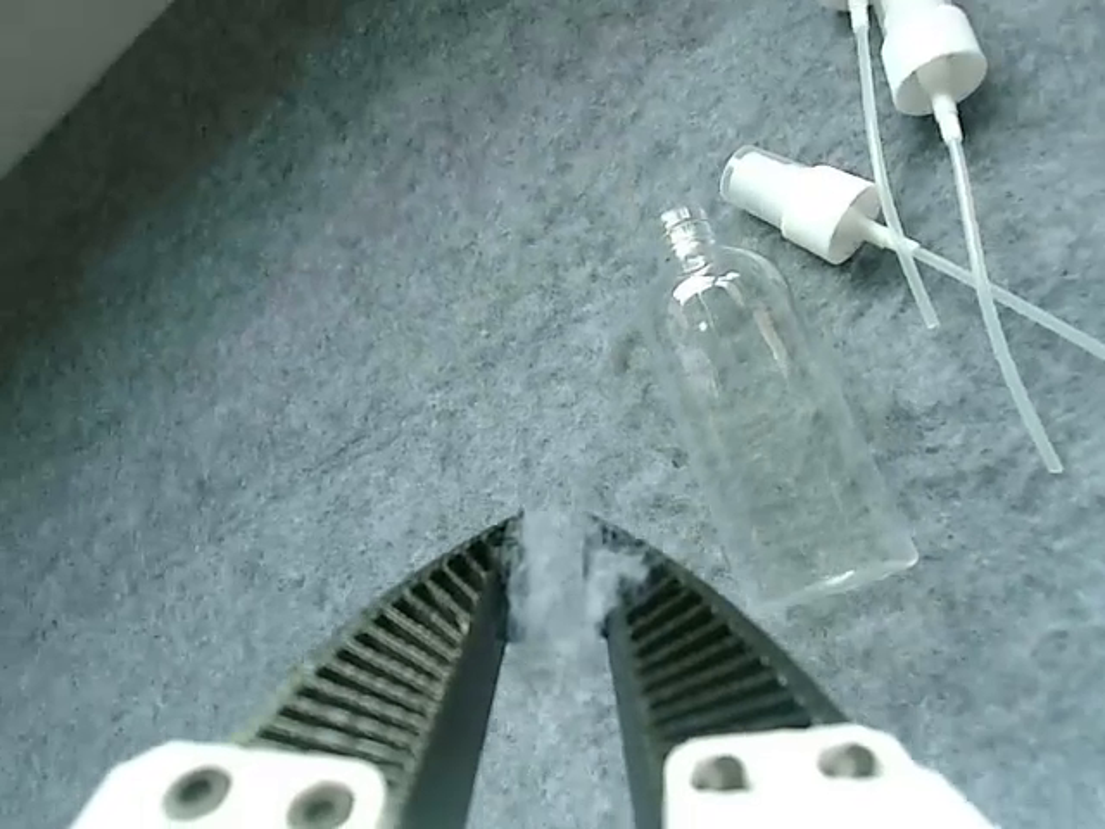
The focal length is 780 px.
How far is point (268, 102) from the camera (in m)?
0.342
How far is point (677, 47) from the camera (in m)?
0.247
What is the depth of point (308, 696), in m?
0.090
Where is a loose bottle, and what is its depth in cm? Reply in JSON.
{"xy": [767, 432], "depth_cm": 21.3}
